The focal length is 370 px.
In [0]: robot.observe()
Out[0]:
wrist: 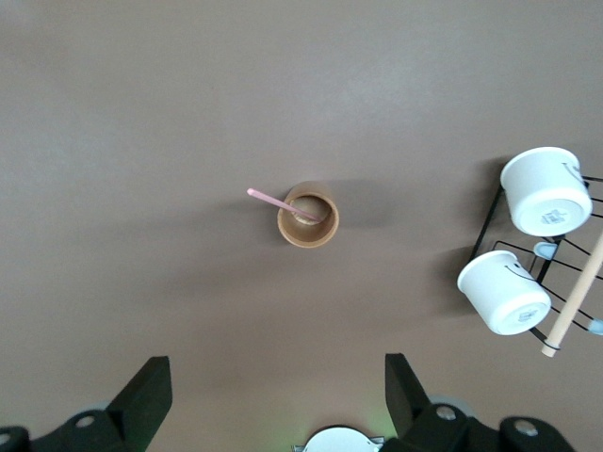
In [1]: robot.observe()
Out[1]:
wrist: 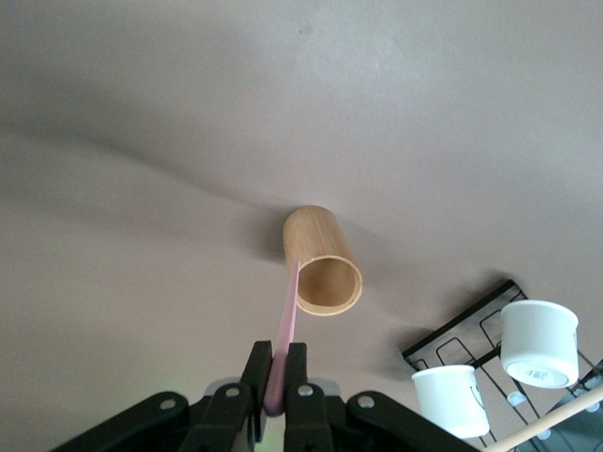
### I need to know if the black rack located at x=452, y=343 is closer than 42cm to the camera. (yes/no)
no

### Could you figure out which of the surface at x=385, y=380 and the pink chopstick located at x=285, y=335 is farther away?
Farther: the surface at x=385, y=380

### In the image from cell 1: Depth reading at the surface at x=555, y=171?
It's about 49.5cm away.

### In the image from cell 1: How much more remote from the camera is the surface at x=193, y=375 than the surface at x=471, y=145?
13.9cm, approximately.

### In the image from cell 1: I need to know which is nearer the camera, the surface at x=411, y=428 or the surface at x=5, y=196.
That's the surface at x=411, y=428.

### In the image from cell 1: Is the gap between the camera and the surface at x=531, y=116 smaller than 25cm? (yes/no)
no

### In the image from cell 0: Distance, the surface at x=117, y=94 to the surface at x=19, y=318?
Looks like 46.7cm.

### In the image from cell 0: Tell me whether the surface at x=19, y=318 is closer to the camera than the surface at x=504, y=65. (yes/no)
no

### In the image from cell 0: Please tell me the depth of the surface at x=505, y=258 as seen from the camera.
Maybe 51.0cm.

